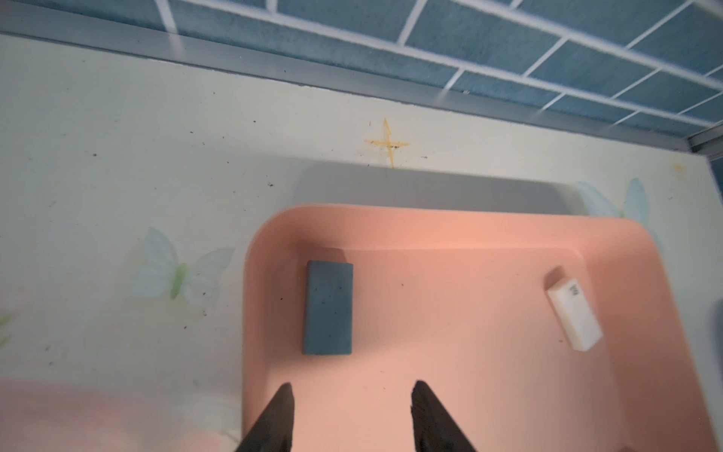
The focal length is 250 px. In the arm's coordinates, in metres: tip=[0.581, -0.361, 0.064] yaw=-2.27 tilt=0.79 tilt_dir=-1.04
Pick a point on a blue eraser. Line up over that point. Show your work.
Blue eraser: at (327, 328)
Spot straight below the gripper: (328, 366)
Offset right in the image ≈ -0.002 m
Offset up in the image ≈ 0.018 m
Image right, in the arm's axes = (cos(yaw), sin(yaw)) = (cos(-2.27), sin(-2.27)) = (-0.644, -0.765)
Image up, in the arm's axes = (-sin(yaw), cos(yaw)) = (0.765, -0.644)
Move = offset right * image right + offset up * image up = -0.002 * (-0.644, -0.765) + 0.018 * (0.765, -0.644) = (0.015, -0.010) m
New position = tip + move = (0.581, -0.361) + (0.015, -0.010) = (0.596, -0.371) m
Length of the move = sqrt(0.015^2 + (-0.010)^2) = 0.018 m
Lined up before moving (within 0.02 m)? 0.018 < 0.02, so yes
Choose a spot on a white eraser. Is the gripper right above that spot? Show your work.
White eraser: at (578, 321)
Spot straight below the gripper: (328, 366)
Offset right in the image ≈ 0.184 m
Offset up in the image ≈ 0.021 m
Image right, in the arm's axes = (cos(yaw), sin(yaw)) = (cos(-2.27), sin(-2.27)) = (-0.644, -0.765)
Image up, in the arm's axes = (-sin(yaw), cos(yaw)) = (0.765, -0.644)
Move = offset right * image right + offset up * image up = 0.184 * (-0.644, -0.765) + 0.021 * (0.765, -0.644) = (-0.102, -0.154) m
New position = tip + move = (0.581, -0.361) + (-0.102, -0.154) = (0.479, -0.515) m
Length of the move = sqrt((-0.102)^2 + (-0.154)^2) = 0.185 m
Lined up (within 0.02 m)? 0.185 >= 0.02, so no
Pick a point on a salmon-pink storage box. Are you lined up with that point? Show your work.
Salmon-pink storage box: at (458, 325)
Spot straight below the gripper: (328, 366)
Offset right in the image ≈ 0.083 m
Offset up in the image ≈ 0.018 m
Image right, in the arm's axes = (cos(yaw), sin(yaw)) = (cos(-2.27), sin(-2.27)) = (-0.644, -0.765)
Image up, in the arm's axes = (-sin(yaw), cos(yaw)) = (0.765, -0.644)
Move = offset right * image right + offset up * image up = 0.083 * (-0.644, -0.765) + 0.018 * (0.765, -0.644) = (-0.040, -0.075) m
New position = tip + move = (0.581, -0.361) + (-0.040, -0.075) = (0.541, -0.436) m
Length of the move = sqrt((-0.040)^2 + (-0.075)^2) = 0.085 m
Lined up (within 0.02 m)? 0.085 >= 0.02, so no
